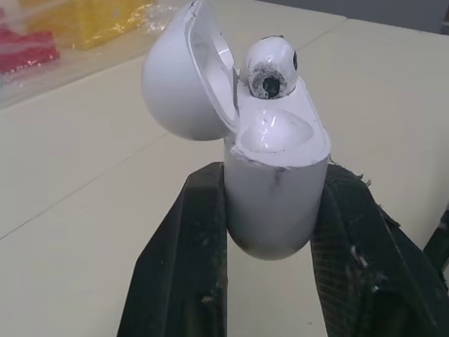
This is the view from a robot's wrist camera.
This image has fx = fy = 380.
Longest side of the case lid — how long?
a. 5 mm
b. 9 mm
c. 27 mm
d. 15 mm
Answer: c
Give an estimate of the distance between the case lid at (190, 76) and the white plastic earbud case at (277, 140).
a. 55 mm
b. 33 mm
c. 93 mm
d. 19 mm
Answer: d
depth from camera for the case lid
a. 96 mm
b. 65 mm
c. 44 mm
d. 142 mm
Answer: b
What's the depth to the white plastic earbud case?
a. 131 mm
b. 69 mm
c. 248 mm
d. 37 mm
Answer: b
